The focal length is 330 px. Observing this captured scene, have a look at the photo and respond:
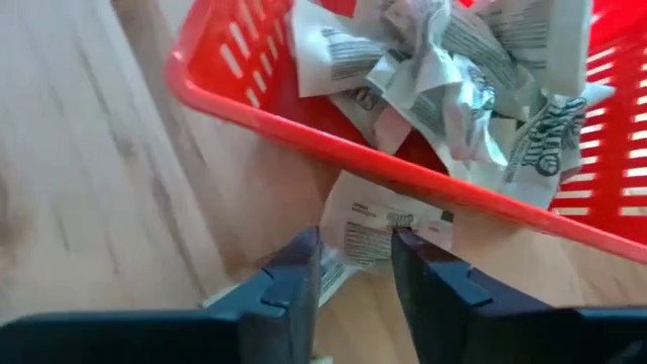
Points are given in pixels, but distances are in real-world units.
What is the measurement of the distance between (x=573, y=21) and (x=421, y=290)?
0.101 m

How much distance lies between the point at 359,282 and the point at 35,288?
4.49 inches

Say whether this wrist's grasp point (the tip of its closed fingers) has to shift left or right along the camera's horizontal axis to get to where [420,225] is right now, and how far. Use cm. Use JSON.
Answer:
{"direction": "right", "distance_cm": 2.2}

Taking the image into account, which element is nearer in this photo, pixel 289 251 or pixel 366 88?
pixel 289 251

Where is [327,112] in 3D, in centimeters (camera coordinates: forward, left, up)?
(13.0, 0.1, 2.8)

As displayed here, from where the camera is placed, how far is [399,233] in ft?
0.332

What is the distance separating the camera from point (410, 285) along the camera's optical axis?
0.087 meters

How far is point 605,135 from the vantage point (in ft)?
0.411

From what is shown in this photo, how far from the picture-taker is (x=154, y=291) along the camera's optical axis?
0.117 meters

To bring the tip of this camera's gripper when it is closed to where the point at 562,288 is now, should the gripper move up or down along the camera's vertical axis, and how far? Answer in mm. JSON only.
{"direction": "down", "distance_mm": 27}

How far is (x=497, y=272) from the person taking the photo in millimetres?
136

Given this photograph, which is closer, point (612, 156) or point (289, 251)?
point (289, 251)

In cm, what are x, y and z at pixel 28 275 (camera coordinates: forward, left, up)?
(11.3, 10.4, -3.2)

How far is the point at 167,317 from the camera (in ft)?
0.115

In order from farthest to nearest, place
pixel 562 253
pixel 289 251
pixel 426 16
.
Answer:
pixel 562 253, pixel 426 16, pixel 289 251

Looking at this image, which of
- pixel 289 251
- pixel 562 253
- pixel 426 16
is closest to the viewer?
pixel 289 251

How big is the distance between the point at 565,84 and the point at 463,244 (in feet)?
0.227

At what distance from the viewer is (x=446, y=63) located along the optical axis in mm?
102

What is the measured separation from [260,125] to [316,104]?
6.0 cm

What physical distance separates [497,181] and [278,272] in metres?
0.084

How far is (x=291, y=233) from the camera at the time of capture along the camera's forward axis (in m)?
0.127

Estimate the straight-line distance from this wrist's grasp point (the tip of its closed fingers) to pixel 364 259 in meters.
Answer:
0.014

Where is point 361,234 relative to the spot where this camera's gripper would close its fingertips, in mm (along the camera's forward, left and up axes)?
(7, -1, 1)

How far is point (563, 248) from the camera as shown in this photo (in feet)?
0.466

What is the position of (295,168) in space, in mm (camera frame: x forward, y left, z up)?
(131, 13, 6)

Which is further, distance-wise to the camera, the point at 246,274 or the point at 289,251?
the point at 246,274
